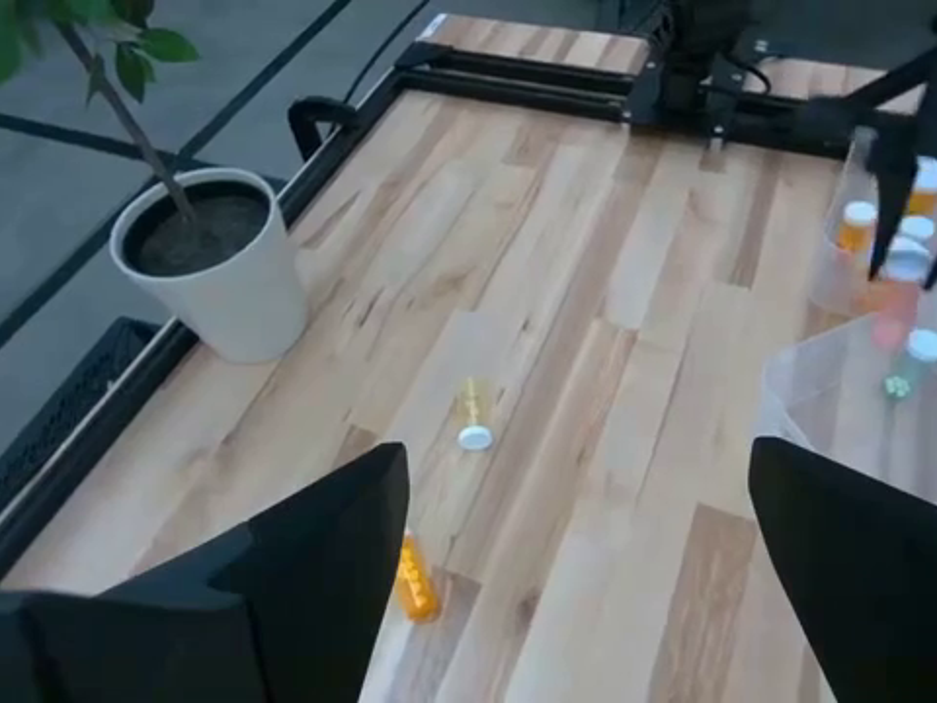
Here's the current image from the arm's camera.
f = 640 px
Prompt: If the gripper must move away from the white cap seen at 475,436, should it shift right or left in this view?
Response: right

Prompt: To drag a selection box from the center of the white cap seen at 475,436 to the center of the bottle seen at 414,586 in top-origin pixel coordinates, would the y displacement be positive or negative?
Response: positive

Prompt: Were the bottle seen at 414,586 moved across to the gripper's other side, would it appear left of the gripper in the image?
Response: no

